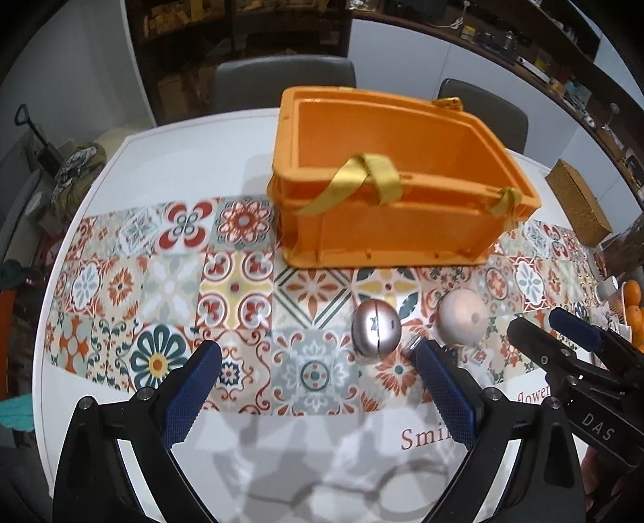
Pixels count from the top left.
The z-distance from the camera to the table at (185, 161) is 39 centimeters.
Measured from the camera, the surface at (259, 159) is 39 centimeters away.
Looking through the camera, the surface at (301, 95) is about 25 centimeters away.
